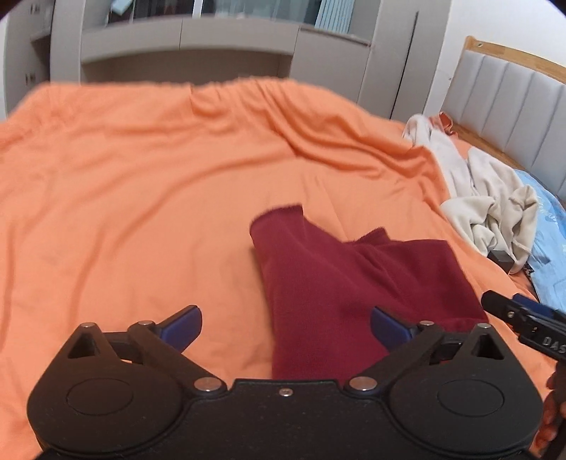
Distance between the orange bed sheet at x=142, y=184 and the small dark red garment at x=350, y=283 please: Somewhere around 0.390 meters.
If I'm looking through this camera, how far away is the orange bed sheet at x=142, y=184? Roughly 0.420 meters.
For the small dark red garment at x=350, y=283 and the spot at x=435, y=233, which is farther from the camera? The spot at x=435, y=233 is deeper.
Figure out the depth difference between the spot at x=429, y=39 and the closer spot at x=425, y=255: The spot at x=429, y=39 is 0.909 meters farther back.
